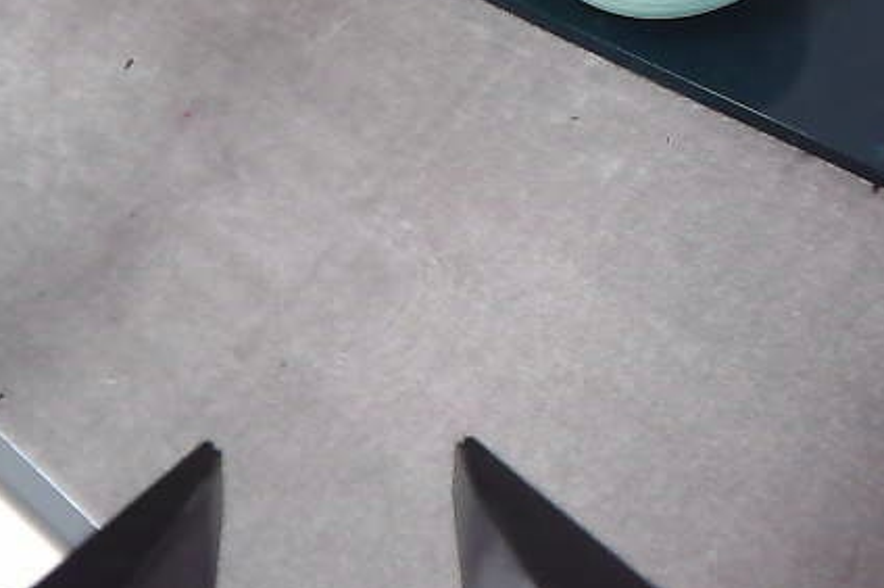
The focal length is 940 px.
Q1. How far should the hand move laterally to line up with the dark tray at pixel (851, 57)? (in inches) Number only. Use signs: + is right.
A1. 7.2

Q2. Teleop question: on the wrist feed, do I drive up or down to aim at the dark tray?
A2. up

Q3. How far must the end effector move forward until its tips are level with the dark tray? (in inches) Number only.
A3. 9.2

